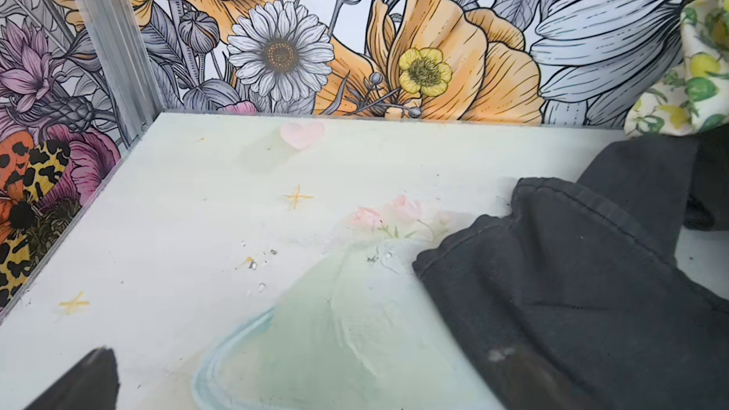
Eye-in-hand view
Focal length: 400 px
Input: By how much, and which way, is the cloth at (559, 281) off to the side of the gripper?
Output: Roughly 16.6 centimeters to the right for the cloth at (559, 281).
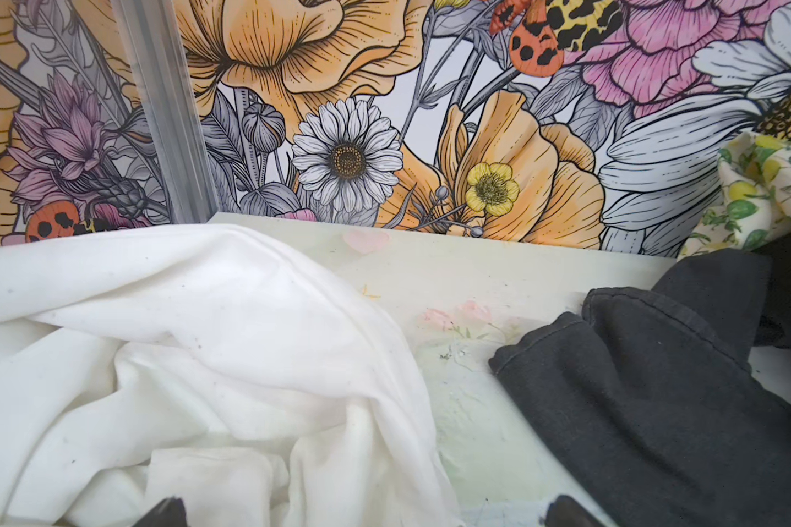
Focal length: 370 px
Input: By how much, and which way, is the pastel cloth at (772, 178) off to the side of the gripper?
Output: Roughly 31.3 centimeters to the right for the pastel cloth at (772, 178).
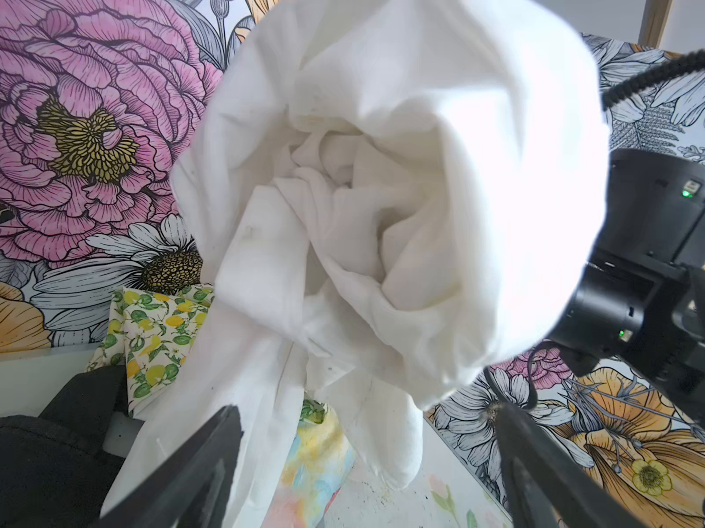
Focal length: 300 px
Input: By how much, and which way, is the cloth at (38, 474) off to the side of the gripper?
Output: Roughly 34.8 centimeters to the left for the cloth at (38, 474).
